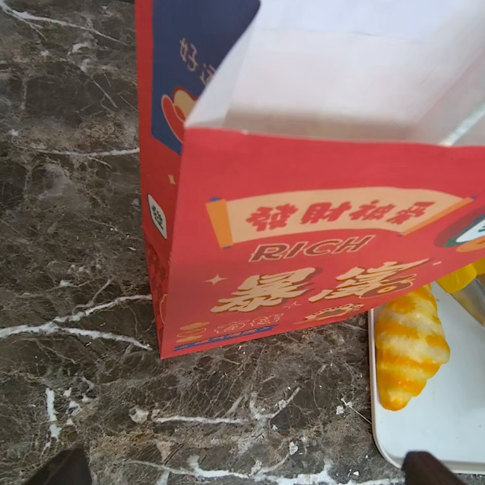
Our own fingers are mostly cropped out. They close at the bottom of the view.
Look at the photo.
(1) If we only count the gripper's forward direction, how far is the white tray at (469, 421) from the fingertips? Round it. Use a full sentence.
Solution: The fingertips would come level with the white tray after a forward move of 21 centimetres.
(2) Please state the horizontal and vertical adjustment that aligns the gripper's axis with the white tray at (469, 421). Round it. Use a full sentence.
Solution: To line the gripper up with the white tray at (469, 421) in its own frame, it should move 26 centimetres to the right and 22 centimetres down.
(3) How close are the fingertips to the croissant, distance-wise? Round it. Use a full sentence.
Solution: From the end effector fingertips to the croissant it is 29 centimetres.
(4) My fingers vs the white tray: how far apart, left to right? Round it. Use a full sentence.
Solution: I need to move sideways to line up with the white tray, and the move is 26 centimetres to the right.
